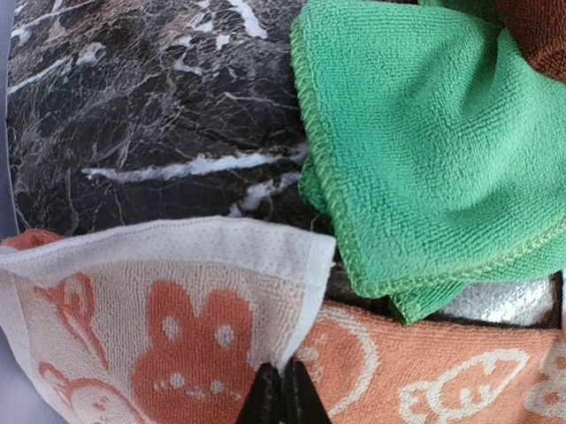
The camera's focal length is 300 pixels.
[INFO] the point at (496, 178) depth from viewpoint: 2.8 inches
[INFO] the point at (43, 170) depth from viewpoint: 4.3 inches
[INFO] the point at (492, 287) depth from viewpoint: 4.0 inches
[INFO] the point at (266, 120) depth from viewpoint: 4.1 inches
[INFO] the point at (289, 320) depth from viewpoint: 3.3 inches
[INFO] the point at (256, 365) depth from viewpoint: 3.4 inches
